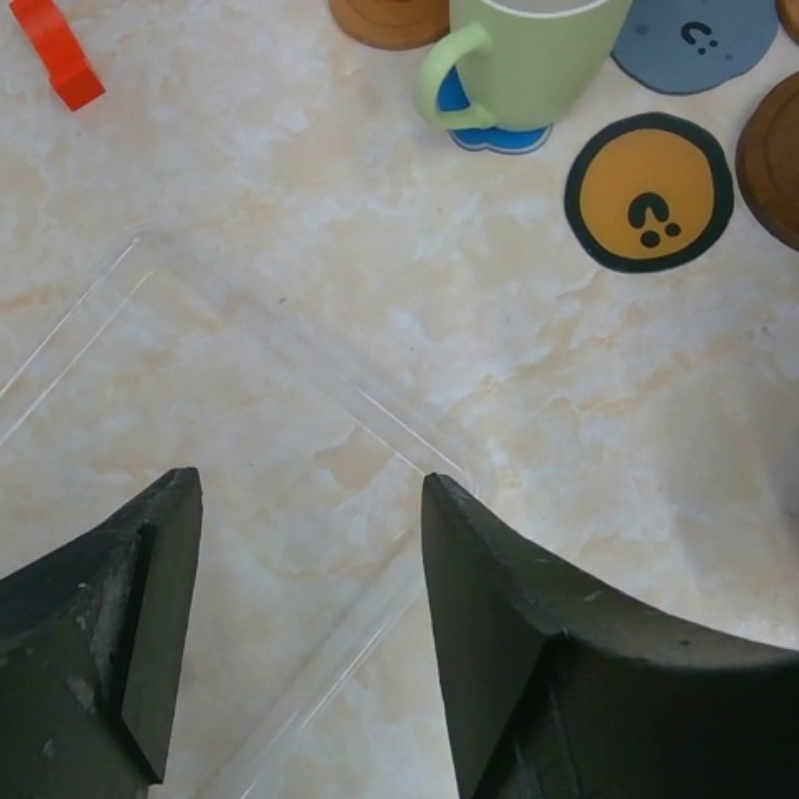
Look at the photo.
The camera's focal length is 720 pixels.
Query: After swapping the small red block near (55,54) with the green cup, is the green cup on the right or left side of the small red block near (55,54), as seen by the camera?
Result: left
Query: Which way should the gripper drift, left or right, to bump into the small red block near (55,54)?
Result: left
